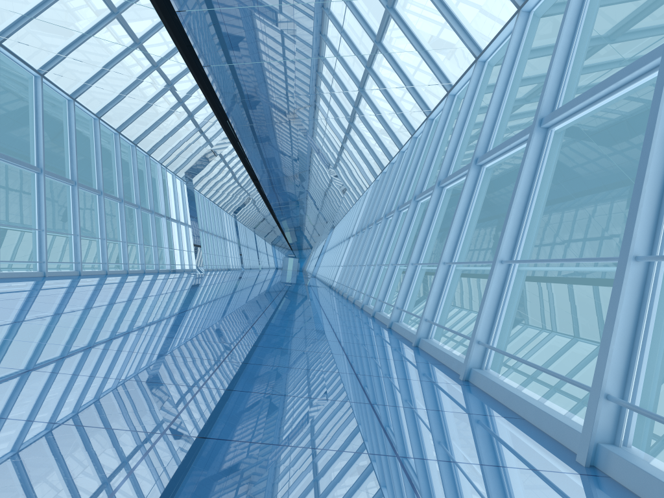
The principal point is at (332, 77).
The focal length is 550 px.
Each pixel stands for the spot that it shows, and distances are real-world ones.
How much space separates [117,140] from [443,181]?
44.9 ft

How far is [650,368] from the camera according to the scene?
107 ft

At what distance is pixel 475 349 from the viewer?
14.7 ft

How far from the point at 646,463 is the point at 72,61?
35.7 feet

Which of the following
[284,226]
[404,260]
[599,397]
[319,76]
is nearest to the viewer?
[599,397]

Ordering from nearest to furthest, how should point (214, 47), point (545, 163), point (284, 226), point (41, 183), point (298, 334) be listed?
point (298, 334), point (214, 47), point (41, 183), point (284, 226), point (545, 163)

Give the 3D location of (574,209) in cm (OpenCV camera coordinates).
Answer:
(1425, 770, 3222)

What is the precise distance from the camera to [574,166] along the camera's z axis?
3413cm

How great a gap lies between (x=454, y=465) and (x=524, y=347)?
26949 millimetres

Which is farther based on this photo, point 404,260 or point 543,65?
point 543,65

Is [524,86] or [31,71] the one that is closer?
[31,71]

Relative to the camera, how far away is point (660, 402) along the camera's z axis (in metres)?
32.4

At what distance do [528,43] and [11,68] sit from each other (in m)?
35.5

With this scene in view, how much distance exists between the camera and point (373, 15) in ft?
24.6

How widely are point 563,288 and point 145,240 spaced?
80.4 ft

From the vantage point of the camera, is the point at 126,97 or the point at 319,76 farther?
the point at 126,97

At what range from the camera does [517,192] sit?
4884mm

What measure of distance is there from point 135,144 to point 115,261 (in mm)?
13516

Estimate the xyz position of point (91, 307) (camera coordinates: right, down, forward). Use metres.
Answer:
(-3.02, 2.88, 6.89)

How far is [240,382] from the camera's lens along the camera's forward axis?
349 cm

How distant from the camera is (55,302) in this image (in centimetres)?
699

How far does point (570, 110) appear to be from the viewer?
4572 millimetres

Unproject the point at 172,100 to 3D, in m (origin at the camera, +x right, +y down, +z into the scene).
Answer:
(-3.34, 0.48, 11.51)
